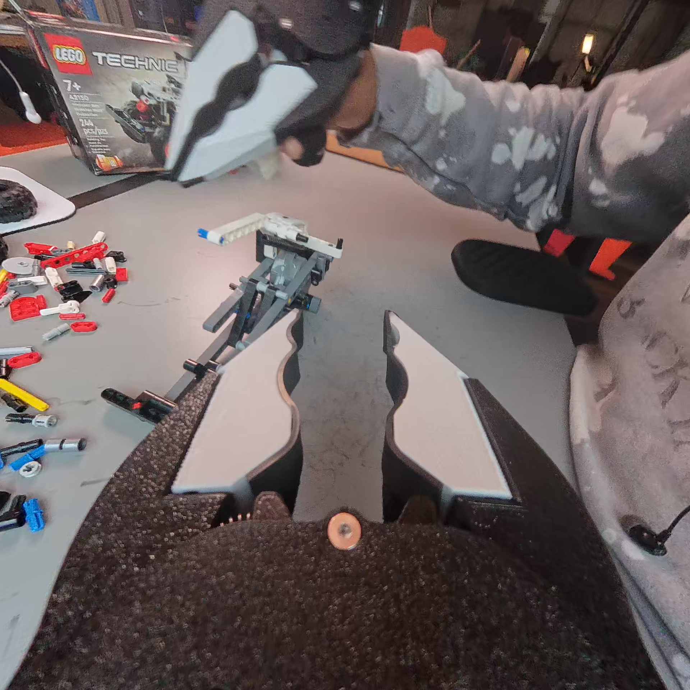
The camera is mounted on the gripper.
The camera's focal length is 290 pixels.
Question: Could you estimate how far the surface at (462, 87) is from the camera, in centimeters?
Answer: 25.5 centimeters

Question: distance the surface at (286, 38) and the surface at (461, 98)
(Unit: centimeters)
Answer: 16.3 centimeters

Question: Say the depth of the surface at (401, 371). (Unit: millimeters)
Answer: 98 millimeters

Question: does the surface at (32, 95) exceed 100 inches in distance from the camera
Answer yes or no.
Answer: no

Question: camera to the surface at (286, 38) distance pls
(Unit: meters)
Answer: 0.176 meters

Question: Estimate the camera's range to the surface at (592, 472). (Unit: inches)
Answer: 8.0 inches

